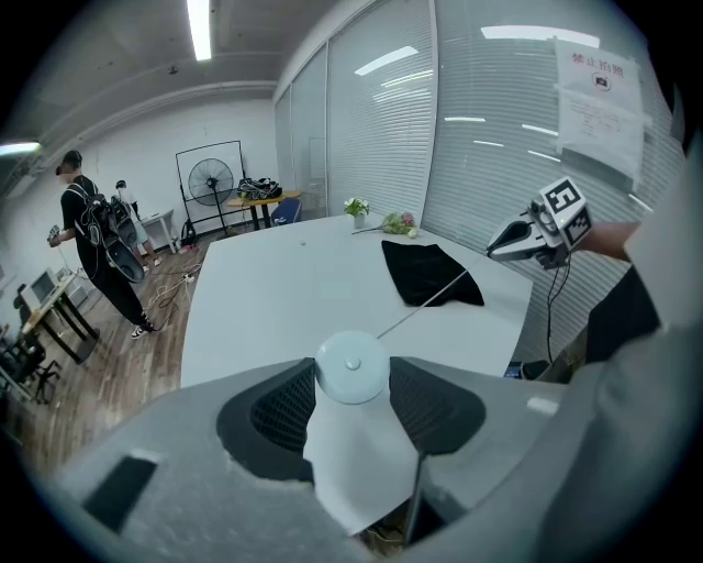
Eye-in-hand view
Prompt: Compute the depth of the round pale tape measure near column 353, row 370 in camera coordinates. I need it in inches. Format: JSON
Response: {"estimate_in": 4.3}

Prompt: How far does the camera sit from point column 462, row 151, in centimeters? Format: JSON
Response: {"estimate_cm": 54.9}

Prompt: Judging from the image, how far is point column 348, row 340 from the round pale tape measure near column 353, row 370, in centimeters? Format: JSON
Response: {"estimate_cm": 2.2}

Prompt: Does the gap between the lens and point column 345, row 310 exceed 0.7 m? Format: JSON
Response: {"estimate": false}

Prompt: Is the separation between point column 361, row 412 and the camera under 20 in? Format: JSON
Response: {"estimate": true}

